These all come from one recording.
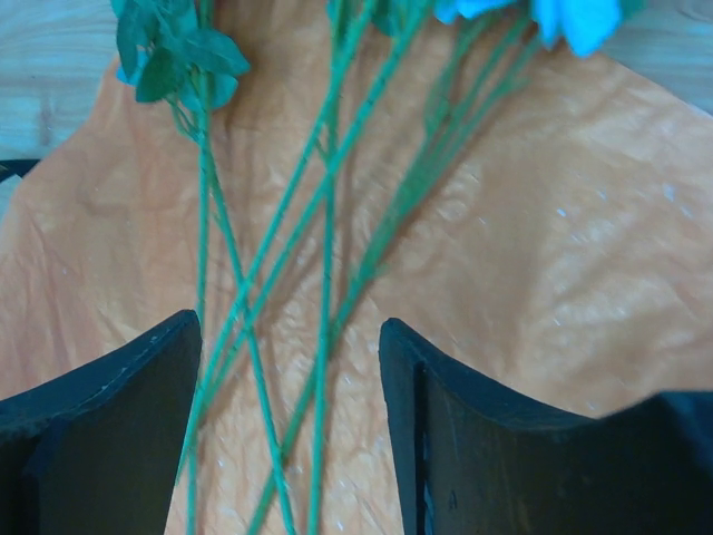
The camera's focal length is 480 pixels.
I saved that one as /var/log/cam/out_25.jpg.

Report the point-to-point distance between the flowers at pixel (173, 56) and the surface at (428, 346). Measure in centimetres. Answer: 19
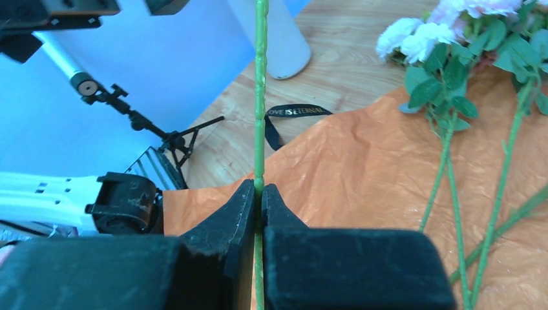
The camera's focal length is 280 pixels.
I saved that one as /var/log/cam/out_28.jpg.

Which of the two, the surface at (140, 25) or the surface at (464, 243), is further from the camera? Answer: surface at (140, 25)
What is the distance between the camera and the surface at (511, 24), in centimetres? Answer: 32
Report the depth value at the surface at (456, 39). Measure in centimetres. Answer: 36
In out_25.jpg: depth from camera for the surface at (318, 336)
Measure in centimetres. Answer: 24
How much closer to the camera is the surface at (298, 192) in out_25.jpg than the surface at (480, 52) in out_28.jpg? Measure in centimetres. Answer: 8
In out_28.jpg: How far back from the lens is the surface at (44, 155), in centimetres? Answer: 59
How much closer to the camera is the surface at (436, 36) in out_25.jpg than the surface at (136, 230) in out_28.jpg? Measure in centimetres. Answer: 16
